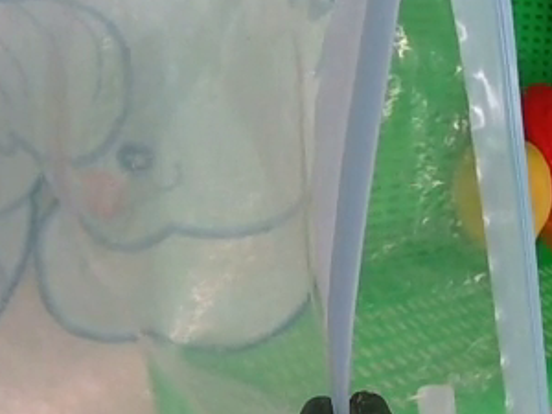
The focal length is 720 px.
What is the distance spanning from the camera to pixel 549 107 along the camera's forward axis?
0.387 meters

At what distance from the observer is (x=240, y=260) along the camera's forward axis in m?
0.344

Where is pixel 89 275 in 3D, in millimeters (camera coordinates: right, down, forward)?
(-82, 30, 327)

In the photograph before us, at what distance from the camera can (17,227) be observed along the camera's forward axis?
1.015 ft

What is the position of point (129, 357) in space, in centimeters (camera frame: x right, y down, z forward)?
(-6.7, 7.0, 34.2)

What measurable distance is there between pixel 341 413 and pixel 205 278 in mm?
261

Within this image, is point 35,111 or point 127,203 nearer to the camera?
point 35,111

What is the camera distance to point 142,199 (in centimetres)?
32.9

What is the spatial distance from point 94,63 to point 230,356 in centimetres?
15.1

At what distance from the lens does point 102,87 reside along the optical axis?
0.313 metres

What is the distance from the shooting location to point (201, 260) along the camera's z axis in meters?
0.341

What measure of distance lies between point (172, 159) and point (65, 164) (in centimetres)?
4.5

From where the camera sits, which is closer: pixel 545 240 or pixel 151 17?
pixel 151 17

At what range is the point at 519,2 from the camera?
397 mm

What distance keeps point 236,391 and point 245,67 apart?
0.157 m

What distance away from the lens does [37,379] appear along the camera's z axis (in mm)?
325
